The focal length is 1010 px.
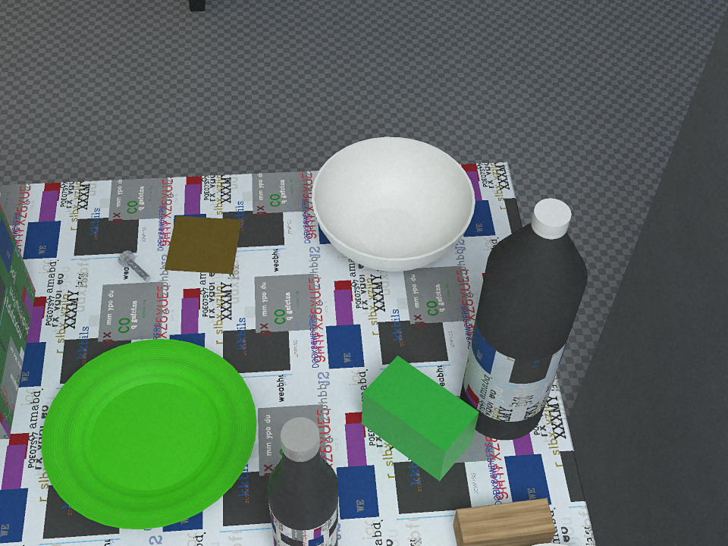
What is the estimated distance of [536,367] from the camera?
92.5cm

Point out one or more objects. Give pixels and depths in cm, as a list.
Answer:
- block [418, 417]: 97.9 cm
- plate [149, 434]: 102.8 cm

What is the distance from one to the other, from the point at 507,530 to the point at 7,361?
1.722 ft

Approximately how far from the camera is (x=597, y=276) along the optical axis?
7.116 ft

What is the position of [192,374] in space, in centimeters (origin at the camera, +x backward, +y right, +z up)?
(-106.5, -18.1, -10.8)

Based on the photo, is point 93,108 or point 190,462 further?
point 93,108

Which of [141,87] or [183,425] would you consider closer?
[183,425]

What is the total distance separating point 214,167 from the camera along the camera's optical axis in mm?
2329

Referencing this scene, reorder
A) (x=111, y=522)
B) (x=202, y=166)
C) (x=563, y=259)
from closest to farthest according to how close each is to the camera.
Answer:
(x=563, y=259) → (x=111, y=522) → (x=202, y=166)

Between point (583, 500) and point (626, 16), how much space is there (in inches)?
77.99

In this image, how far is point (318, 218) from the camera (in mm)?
1119

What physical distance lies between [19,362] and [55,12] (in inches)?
71.45

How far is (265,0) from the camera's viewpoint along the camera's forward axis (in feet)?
8.841

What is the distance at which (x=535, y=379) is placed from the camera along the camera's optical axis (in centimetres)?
94.4

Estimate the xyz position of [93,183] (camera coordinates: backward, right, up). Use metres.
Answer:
(-1.234, -0.331, 0.109)

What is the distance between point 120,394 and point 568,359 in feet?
3.913

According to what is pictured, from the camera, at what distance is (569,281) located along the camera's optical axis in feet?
2.781

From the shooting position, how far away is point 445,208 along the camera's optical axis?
119.4 cm
